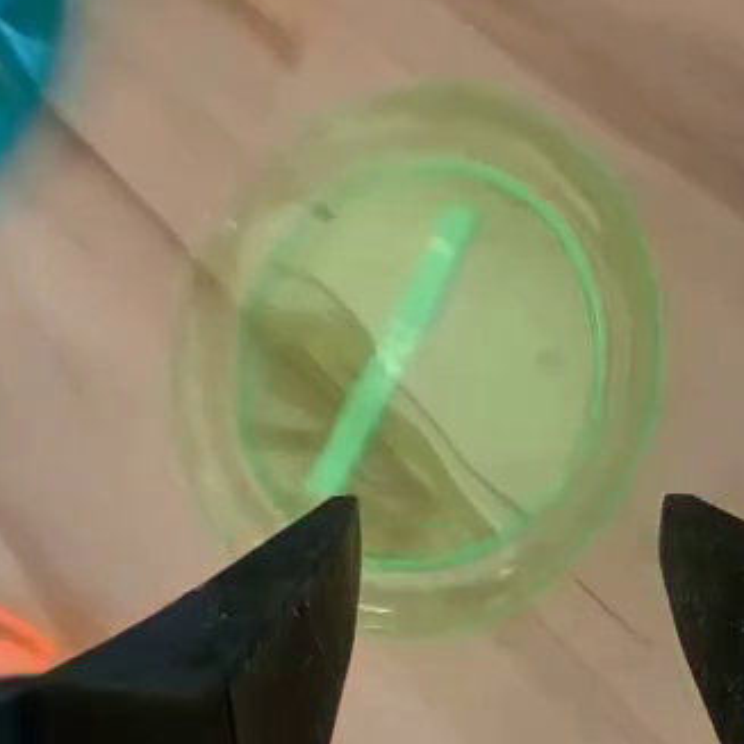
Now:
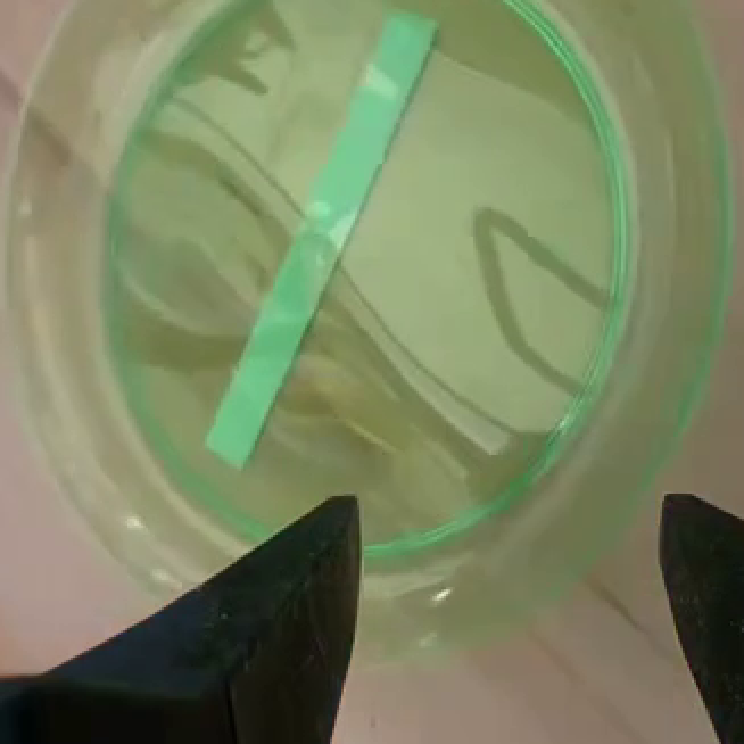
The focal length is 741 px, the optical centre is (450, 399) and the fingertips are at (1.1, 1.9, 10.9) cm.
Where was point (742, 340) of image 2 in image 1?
[675, 438]
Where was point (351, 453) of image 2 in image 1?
[406, 496]
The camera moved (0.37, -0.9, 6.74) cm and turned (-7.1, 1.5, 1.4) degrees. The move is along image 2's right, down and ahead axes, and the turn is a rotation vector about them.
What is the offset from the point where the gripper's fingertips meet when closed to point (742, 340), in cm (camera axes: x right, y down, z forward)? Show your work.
In image 1: (675, 438)
Lens distortion: small
With the camera's turn undone = (675, 438) rotated by (7.1, -1.5, -1.4) degrees = (654, 341)
Parallax in x = 654 - 742 = -88 px
Pixels from centre = 654 - 450 = 204 px
Depth = (focal length · move right - pixels from centre · move ahead) / parallax = (741 · 0.37 - 204 · 6.74) / (-88) = (274.17 - 1374.96) / (-88) = -1100.79 / (-88) = 12.5 cm
Right of the camera = (x - centre x) · depth / focal length = (742 - 450) · 12.5 / 741 = 4.9 cm
Down from the camera = (y - centre y) · depth / focal length = (340 - 399) · 12.5 / 741 = -1.0 cm
From the fingertips = (right, down, depth) - fingertips = (4.9, -1.0, 12.5) - (1.1, 1.9, 10.9) = (3.8, -2.9, 1.6) cm
Would the fingertips close on that exact spot? no
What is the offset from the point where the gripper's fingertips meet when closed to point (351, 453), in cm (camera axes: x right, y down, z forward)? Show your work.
In image 1: (406, 496)
Lens distortion: small
With the camera's turn undone = (406, 496) rotated by (7.1, -1.5, -1.4) degrees = (388, 405)
Parallax in y = 405 - 453 = -48 px
Pixels from centre = 405 - 399 = 6 px
Depth = (focal length · move down - pixels from centre · move ahead) / parallax = (741 · (-0.9) - 6 · 6.74) / (-48) = (-666.9 - 40.44) / (-48) = -707.34 / (-48) = 14.7 cm
Right of the camera = (x - centre x) · depth / focal length = (351 - 450) · 14.7 / 741 = -2.0 cm
Down from the camera = (y - centre y) · depth / focal length = (453 - 399) · 14.7 / 741 = 1.1 cm
From the fingertips = (right, down, depth) - fingertips = (-2.0, 1.1, 14.7) - (1.1, 1.9, 10.9) = (-3.1, -0.8, 3.8) cm
Would the fingertips close on that exact spot? no
